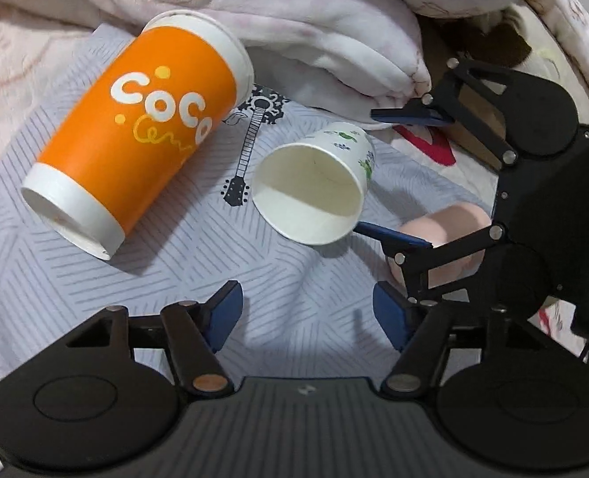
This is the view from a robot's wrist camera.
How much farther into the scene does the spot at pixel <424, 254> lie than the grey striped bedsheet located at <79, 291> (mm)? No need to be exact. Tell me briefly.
Something like 31 mm.
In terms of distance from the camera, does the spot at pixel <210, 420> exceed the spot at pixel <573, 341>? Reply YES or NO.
NO
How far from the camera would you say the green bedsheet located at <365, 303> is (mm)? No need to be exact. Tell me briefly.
I can't spot any green bedsheet.
